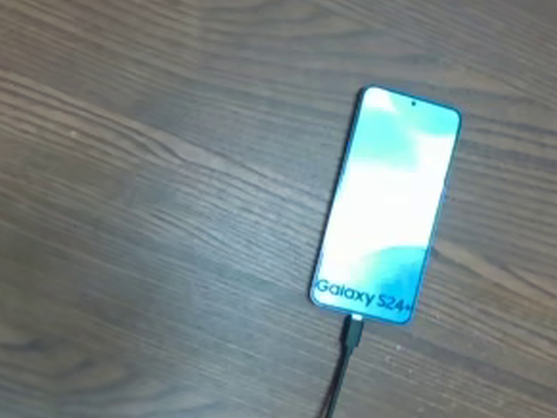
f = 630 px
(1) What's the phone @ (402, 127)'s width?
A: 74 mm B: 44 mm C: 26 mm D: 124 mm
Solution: A
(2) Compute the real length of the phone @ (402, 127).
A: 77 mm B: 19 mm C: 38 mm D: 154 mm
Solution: D
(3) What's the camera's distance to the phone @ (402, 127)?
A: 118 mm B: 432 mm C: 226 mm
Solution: B
